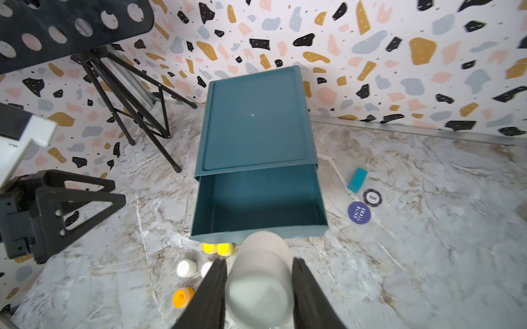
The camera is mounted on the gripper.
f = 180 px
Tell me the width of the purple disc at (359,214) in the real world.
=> The purple disc at (359,214) measures 4.8 centimeters across.
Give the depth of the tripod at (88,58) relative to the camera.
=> From the viewpoint of this photo, the tripod at (88,58) is 37.9 centimeters away.
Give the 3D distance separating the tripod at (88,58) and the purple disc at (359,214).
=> A straight line from the tripod at (88,58) to the purple disc at (359,214) would be 65.9 centimeters long.
